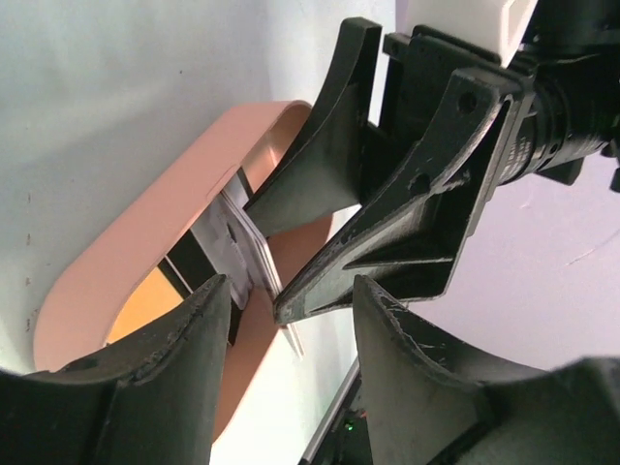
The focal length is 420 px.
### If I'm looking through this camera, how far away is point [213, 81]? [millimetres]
221 mm

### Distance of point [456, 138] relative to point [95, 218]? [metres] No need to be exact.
0.14 m

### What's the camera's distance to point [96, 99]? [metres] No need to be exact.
0.16 m

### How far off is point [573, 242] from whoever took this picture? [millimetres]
573 mm

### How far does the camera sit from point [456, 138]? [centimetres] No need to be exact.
15 cm

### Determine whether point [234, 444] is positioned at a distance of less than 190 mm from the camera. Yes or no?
No

